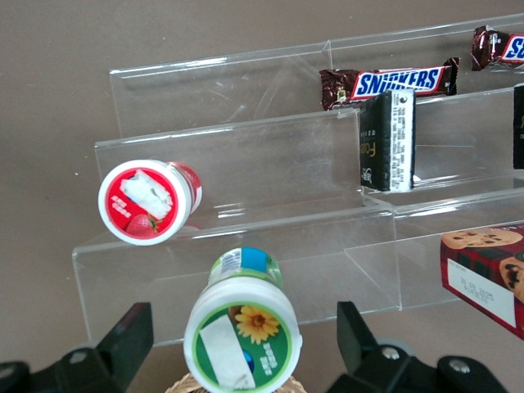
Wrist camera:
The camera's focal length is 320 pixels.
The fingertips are 219 millimetres off the table.
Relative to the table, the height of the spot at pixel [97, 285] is 150 millimetres.
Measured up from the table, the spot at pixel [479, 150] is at 20 millimetres.
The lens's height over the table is 368 millimetres.
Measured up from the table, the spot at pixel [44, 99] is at 0 millimetres.
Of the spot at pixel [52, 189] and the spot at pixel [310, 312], the spot at pixel [310, 312] is higher.
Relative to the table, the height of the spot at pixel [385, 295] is 147 millimetres.
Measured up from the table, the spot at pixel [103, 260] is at 150 millimetres.
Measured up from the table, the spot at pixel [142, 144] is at 84 millimetres.
